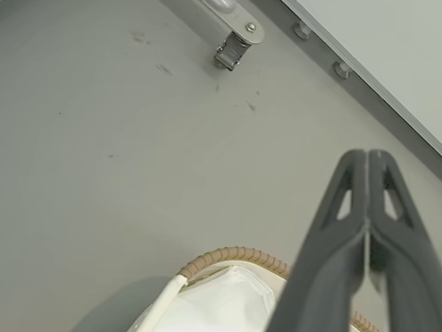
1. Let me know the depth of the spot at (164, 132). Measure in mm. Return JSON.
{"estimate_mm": 578}
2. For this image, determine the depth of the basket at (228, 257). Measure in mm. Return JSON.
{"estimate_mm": 383}
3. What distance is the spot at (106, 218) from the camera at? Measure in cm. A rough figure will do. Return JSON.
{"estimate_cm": 51}
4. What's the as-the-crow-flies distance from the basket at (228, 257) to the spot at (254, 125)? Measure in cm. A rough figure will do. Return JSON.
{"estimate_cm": 30}
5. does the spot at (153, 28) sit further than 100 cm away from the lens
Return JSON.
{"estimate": false}
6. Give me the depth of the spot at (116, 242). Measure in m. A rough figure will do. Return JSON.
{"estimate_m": 0.51}
